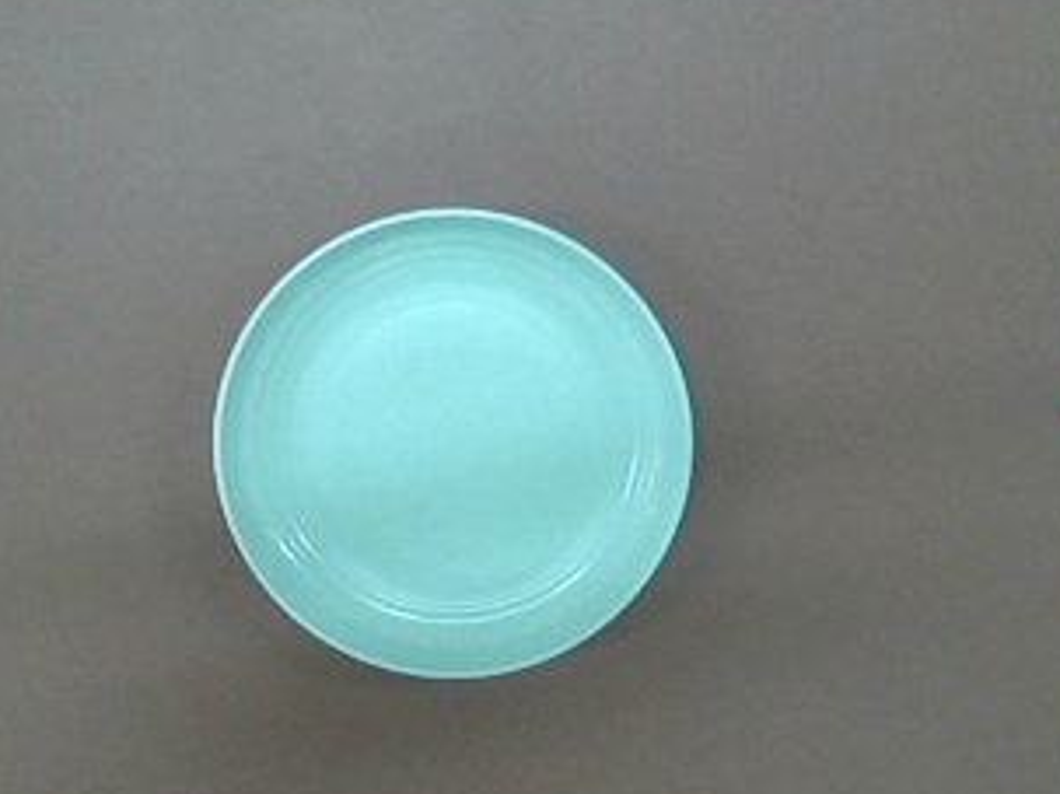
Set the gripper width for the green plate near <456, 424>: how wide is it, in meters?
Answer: Around 0.197 meters, I'd say.
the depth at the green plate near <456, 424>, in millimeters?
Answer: It's 579 millimeters away.
